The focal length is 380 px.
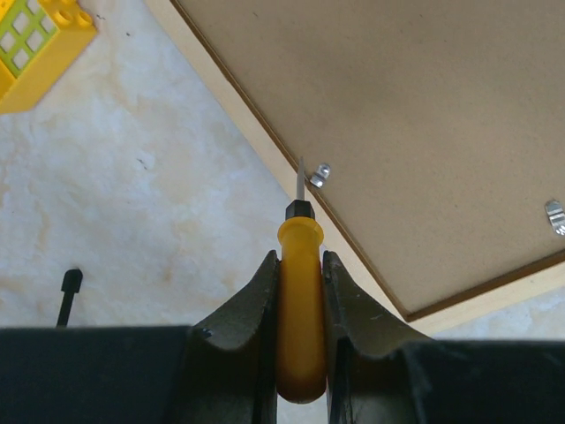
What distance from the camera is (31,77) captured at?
270 mm

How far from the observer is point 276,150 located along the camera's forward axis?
249 millimetres

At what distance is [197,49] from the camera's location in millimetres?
248

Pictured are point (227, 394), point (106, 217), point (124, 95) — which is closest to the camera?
point (227, 394)

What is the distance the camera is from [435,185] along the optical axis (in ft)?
0.740

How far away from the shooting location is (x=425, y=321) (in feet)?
0.842

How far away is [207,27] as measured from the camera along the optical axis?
24.0 centimetres

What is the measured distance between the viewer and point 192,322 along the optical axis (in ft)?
1.149

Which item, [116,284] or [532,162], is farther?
[116,284]

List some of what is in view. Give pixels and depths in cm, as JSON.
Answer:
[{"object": "marbled table", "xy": [126, 202], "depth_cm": 32.0}, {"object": "yellow-handled screwdriver", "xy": [302, 291], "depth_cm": 11.9}]

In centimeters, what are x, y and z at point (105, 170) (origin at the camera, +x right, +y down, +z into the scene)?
(-14.2, -3.4, 31.4)

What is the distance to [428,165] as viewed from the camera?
0.729ft

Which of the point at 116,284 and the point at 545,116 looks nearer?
the point at 545,116

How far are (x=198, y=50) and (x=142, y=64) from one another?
0.045m

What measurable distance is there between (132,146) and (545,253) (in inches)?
11.47

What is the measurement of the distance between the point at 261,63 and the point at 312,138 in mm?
55

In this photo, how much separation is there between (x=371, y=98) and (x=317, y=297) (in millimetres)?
142

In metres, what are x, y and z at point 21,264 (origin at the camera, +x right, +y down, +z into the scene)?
(-0.262, 0.053, 0.397)
